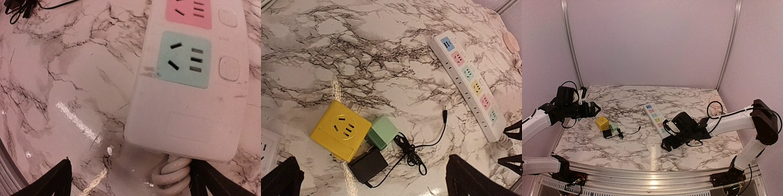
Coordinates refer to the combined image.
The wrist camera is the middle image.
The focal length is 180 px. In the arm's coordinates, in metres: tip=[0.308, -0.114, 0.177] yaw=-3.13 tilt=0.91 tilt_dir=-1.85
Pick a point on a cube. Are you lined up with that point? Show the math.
Cube: at (341, 131)
Where the gripper would land if lowered straight down: (341, 159)
Offset right in the image ≈ -0.001 m
Offset up in the image ≈ 0.036 m
Image right, in the arm's axes = (cos(yaw), sin(yaw)) = (cos(-3.13), sin(-3.13)) = (-1.000, -0.012)
Image up, in the arm's axes = (-sin(yaw), cos(yaw)) = (0.012, -1.000)
Move = offset right × image right + offset up × image up = -0.001 × (-1.000, -0.012) + 0.036 × (0.012, -1.000) = (0.001, -0.036) m
Goal = tip + move = (0.308, -0.114) + (0.001, -0.036) = (0.309, -0.150) m
Length of the move = √(0.001² + (-0.036)²) = 0.036 m
Lined up (within 0.02 m)? 0.036 ≥ 0.02, so no
